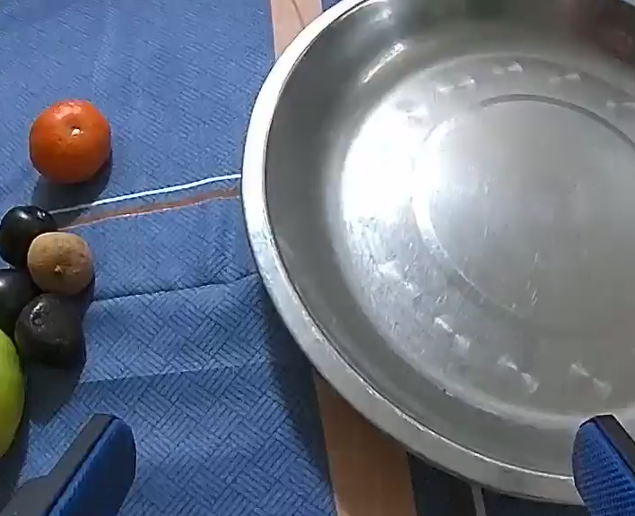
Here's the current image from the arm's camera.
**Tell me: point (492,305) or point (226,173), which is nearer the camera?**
point (492,305)

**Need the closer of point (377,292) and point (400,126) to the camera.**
point (377,292)

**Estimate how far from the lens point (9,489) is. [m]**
about 0.171 m

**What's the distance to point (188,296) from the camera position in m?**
about 0.200 m

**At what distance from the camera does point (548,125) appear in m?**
about 0.226 m

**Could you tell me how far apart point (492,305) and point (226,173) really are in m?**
about 0.118 m

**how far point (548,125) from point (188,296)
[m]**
about 0.170 m

